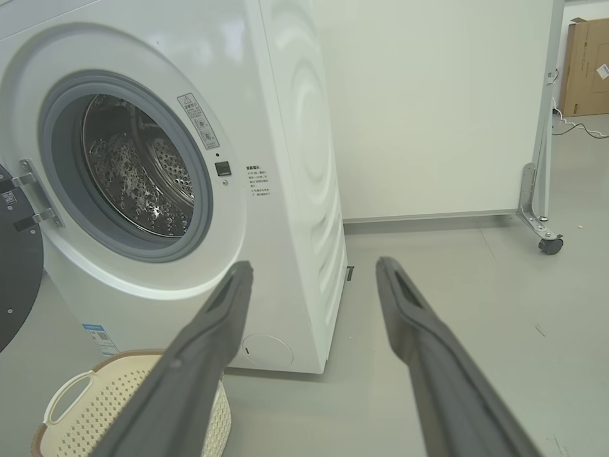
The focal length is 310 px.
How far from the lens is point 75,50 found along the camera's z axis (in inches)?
17.73

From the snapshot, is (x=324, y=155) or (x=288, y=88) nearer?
(x=288, y=88)

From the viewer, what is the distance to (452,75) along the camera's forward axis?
907mm

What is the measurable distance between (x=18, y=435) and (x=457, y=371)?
38.79 inches

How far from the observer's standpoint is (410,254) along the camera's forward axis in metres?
1.041

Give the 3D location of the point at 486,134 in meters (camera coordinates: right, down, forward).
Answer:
(0.571, -0.295, 0.961)

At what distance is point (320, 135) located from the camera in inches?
26.05

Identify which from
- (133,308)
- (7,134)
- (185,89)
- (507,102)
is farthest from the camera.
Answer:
(507,102)

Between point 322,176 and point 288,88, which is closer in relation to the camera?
point 288,88

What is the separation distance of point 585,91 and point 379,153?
253.8 centimetres

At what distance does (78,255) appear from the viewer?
662mm

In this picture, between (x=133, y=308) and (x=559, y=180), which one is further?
(x=559, y=180)

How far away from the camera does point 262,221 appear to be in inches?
19.69

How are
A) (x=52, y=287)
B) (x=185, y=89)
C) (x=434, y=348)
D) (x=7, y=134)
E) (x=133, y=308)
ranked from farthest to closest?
(x=52, y=287), (x=133, y=308), (x=7, y=134), (x=185, y=89), (x=434, y=348)

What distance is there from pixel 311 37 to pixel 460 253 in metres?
0.777

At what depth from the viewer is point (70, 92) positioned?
48.8 cm

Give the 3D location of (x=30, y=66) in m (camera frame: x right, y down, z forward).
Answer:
(-0.420, -0.248, 0.478)

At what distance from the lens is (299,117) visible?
1.749 feet

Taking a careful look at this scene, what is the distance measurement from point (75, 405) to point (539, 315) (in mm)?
985

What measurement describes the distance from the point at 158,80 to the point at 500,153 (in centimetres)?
98.7

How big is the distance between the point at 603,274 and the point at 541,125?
0.463 metres

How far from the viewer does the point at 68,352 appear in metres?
0.901

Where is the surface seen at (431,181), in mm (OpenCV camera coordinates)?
(434, -159, 1064)
